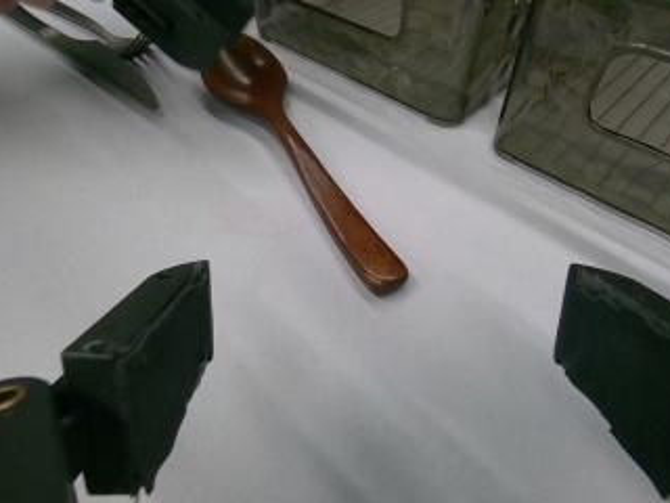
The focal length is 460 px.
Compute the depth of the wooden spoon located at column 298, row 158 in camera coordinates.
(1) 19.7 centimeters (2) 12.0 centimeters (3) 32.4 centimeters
(1) 19.7 centimeters
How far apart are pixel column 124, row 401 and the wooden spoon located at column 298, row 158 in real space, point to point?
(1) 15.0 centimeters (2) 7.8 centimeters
(1) 15.0 centimeters
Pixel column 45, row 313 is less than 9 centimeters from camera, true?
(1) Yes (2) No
(2) No
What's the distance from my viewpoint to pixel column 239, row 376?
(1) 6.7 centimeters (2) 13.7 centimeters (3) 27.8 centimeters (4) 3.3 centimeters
(2) 13.7 centimeters
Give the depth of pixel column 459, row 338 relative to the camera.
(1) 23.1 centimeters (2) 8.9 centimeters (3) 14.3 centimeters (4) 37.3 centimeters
(3) 14.3 centimeters
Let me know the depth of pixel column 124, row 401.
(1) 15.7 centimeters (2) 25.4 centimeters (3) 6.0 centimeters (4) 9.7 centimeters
(3) 6.0 centimeters
